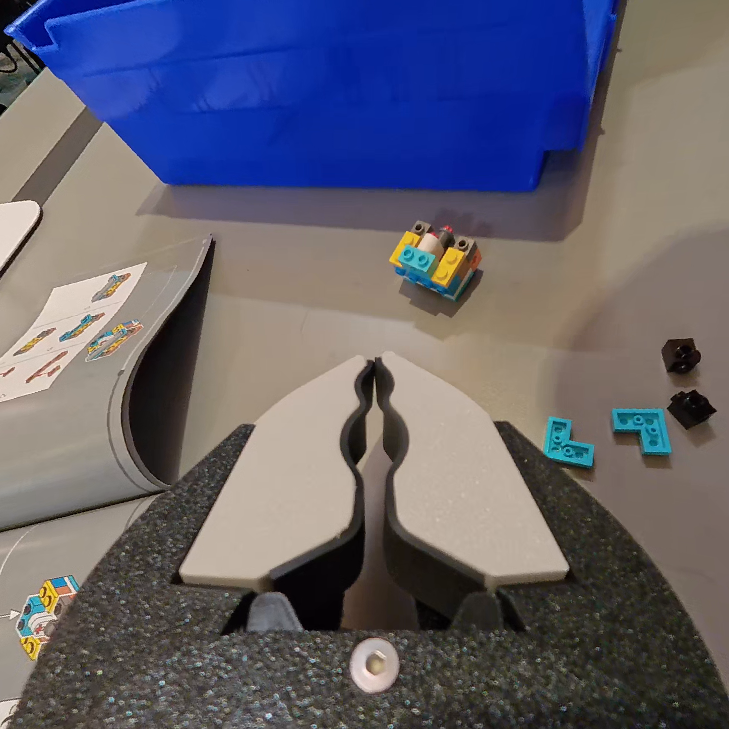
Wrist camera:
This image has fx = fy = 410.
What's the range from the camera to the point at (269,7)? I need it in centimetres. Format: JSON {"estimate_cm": 17.7}
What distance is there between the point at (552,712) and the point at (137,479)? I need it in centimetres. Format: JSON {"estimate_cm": 16.7}
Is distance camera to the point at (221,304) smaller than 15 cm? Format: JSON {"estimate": false}
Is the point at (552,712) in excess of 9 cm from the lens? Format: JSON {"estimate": false}
